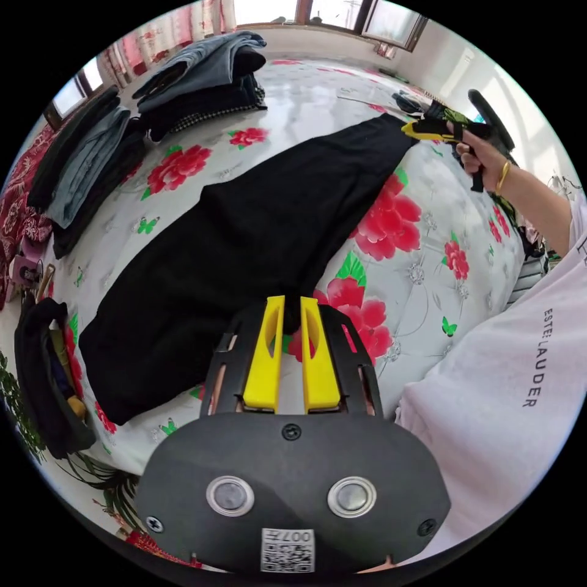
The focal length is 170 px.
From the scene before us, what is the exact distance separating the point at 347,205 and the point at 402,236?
0.11 metres

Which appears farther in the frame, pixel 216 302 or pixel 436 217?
pixel 436 217

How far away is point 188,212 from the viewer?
23.5cm

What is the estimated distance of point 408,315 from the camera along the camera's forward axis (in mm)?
233

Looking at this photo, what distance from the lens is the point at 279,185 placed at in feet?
0.81

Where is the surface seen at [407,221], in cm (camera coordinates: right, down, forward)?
(20.4, -13.8, 25.7)

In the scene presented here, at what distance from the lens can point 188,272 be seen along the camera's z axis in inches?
8.60

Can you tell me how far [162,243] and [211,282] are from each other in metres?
0.12

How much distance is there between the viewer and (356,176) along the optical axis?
26.0 centimetres

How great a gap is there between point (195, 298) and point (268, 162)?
0.873 feet

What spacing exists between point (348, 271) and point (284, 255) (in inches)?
3.69

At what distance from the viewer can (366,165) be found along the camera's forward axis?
265mm

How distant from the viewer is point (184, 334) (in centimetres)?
20.4

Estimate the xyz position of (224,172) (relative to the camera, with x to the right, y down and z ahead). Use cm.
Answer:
(-13.7, -23.6, 25.9)

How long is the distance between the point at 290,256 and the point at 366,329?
147 millimetres

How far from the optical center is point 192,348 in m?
0.20

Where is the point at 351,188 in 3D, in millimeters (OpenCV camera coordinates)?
(97, -189, 255)

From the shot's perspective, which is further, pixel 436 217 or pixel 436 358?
pixel 436 217

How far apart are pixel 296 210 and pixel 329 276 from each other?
0.363ft

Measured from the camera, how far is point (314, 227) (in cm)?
23.9
